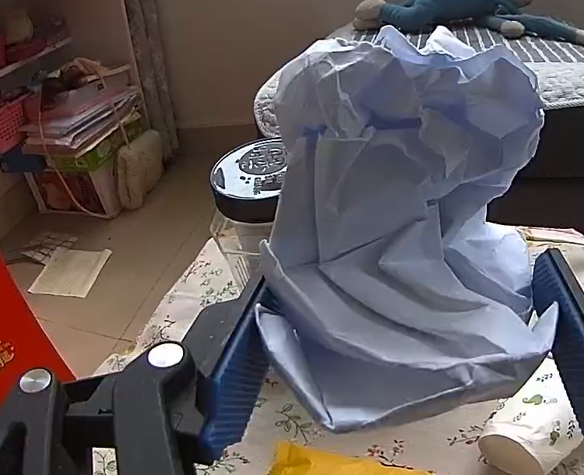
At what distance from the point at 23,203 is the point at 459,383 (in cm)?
152.7

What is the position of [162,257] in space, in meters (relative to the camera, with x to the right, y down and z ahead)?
(-0.294, 0.052, 1.062)

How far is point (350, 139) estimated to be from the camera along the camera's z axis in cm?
9.0

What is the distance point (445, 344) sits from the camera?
8.8 centimetres

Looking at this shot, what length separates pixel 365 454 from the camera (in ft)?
1.080

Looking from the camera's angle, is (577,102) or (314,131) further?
(577,102)

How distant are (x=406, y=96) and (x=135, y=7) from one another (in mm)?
1328

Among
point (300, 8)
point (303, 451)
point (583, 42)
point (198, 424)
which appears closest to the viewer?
point (198, 424)

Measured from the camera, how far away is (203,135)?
1.433 meters

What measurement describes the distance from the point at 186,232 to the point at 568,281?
3.543ft

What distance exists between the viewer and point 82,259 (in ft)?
3.617

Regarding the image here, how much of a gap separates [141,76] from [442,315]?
1346mm

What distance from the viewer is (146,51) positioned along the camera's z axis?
1256 millimetres

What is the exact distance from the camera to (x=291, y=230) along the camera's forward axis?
0.331ft

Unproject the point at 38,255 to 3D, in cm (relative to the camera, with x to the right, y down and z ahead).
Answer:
(-67.8, 7.9, 115.1)

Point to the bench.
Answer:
(166, 328)

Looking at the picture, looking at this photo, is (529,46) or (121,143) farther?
(121,143)

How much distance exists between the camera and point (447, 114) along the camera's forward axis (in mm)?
90
